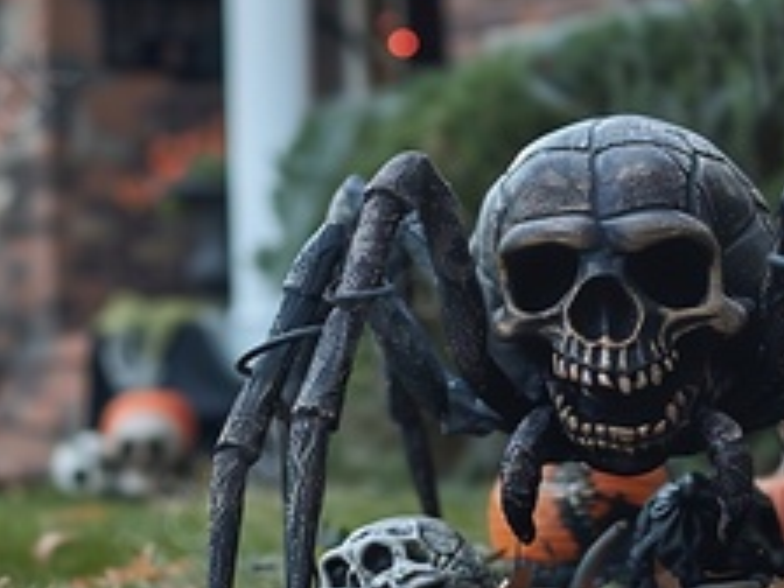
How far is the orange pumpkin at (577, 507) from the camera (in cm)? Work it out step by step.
Edges: (492, 487), (662, 486)
Actual size ≈ 28.0 cm
Size in the image = √((662 − 492)² + (487 − 486)²) = 170 px
Focal length ≈ 1980 px
Depth = focal length × actual size / size in the image = 1980 × 28.0 / 170 = 326.1 cm
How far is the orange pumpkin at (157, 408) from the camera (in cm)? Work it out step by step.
Edges: (102, 412), (198, 426)
Actual size ≈ 36.9 cm
Size in the image = √((198 − 102)² + (426 − 412)²) = 97 px
Depth = focal length × actual size / size in the image = 1980 × 36.9 / 97 = 753.2 cm
